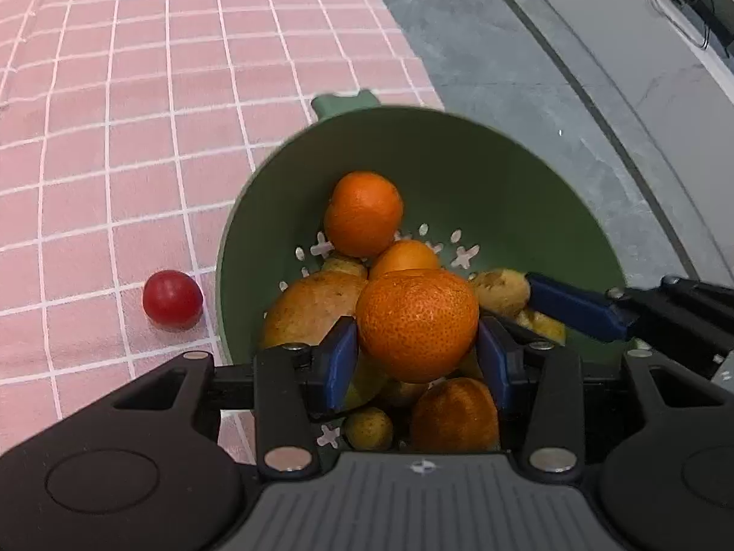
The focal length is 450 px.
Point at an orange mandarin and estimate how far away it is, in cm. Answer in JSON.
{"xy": [417, 323], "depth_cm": 12.9}
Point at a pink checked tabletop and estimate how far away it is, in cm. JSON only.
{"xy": [118, 59], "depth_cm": 26.3}
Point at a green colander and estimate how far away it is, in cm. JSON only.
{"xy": [275, 204], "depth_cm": 19.4}
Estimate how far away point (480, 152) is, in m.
0.25
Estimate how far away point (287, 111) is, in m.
0.30
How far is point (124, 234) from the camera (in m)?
0.21
